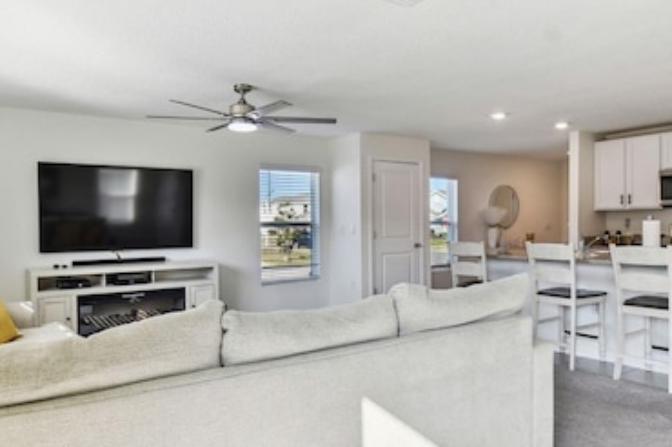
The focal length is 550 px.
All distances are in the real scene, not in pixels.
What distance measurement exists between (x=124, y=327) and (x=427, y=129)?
5.19 metres

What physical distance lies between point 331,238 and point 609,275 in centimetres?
324

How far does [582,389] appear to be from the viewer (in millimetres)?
3686

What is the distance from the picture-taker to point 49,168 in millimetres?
5033

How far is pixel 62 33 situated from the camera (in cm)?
305

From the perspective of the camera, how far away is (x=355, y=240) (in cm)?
648

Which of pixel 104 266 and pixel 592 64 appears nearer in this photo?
pixel 592 64

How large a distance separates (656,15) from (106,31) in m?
2.91

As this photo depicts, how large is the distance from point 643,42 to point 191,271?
14.7 ft

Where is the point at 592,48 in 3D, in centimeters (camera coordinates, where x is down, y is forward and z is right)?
(-107, 341, 157)

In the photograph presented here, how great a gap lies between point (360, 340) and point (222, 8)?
1.82 m

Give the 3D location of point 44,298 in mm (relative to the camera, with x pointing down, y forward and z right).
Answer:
(651, 4717, -2504)

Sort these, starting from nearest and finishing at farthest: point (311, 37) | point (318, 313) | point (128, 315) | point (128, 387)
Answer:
point (128, 387)
point (318, 313)
point (311, 37)
point (128, 315)

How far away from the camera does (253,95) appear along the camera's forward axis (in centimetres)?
452

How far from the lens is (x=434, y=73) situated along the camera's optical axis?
156 inches

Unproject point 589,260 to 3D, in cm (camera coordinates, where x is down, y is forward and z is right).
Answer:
(30, 447, 204)

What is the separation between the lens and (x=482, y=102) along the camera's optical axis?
16.1 feet

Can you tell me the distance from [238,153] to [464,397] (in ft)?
15.1

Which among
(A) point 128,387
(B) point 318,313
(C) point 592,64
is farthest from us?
(C) point 592,64

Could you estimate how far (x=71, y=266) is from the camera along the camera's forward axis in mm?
5103

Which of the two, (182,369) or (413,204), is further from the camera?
(413,204)

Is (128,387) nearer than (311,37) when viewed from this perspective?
Yes

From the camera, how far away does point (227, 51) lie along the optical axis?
339 cm
